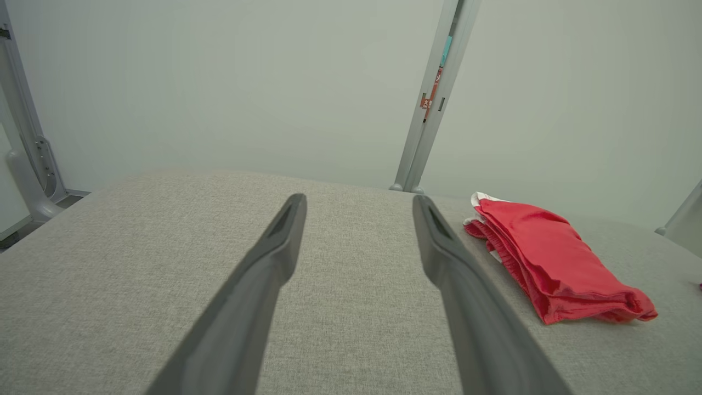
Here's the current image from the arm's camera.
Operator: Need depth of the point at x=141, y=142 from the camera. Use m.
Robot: ~0.708 meters
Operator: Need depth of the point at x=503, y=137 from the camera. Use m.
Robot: ~0.741 meters
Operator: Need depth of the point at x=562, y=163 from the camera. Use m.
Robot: ~0.785 meters
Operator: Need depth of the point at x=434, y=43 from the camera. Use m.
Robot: ~0.625 meters
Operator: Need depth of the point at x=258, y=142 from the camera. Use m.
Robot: ~0.722 meters
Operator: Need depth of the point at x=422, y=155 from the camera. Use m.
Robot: ~0.758 meters
